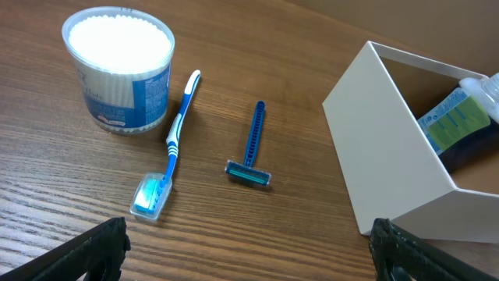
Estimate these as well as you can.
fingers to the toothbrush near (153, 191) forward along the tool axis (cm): 9
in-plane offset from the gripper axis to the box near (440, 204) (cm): 14 to the right; 5 down
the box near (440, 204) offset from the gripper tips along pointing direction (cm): 8
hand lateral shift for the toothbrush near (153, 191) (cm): 8 to the left
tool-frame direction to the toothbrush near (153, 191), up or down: down
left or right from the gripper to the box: right
